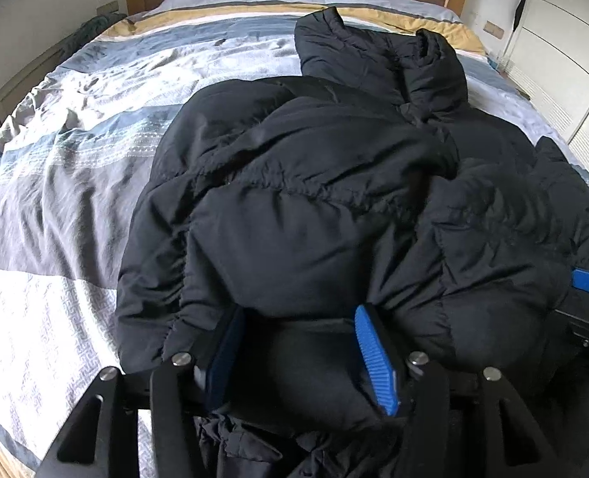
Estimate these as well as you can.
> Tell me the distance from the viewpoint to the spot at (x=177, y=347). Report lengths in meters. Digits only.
0.106
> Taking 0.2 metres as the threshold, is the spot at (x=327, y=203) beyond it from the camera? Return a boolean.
False
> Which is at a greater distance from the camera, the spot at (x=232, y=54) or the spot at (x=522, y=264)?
spot at (x=232, y=54)
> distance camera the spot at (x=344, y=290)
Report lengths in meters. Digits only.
0.112
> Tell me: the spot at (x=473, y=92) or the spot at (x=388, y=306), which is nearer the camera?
spot at (x=388, y=306)
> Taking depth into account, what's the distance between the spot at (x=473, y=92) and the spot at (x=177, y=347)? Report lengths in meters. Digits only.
0.664
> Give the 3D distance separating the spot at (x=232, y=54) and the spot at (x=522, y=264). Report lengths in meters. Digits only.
0.538
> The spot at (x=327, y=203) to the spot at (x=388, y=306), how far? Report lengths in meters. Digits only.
0.055
